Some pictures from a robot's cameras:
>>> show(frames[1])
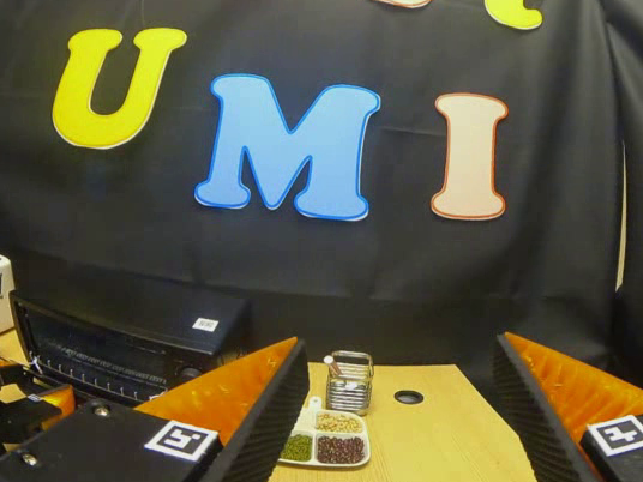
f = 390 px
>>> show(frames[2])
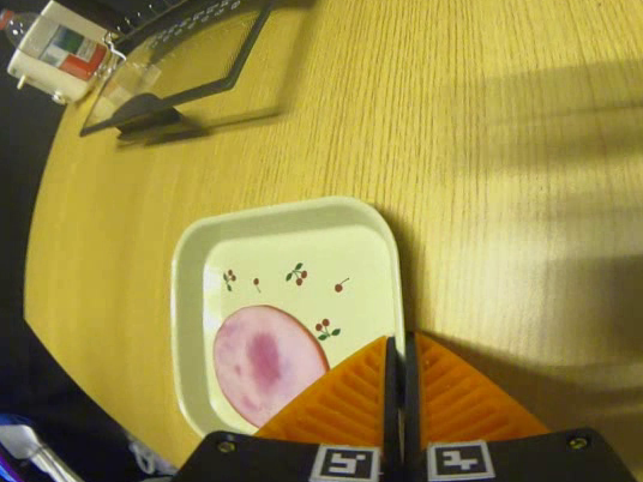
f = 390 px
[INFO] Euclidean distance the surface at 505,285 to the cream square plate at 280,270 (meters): 0.110
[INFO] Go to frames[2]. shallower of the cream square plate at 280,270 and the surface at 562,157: surface at 562,157
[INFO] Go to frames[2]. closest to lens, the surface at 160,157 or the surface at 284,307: surface at 284,307
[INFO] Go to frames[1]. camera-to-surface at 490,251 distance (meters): 0.752
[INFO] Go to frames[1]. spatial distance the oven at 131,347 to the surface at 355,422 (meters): 0.345
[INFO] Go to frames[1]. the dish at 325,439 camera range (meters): 0.494
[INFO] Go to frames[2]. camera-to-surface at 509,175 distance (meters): 0.138
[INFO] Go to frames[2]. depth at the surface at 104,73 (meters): 0.435
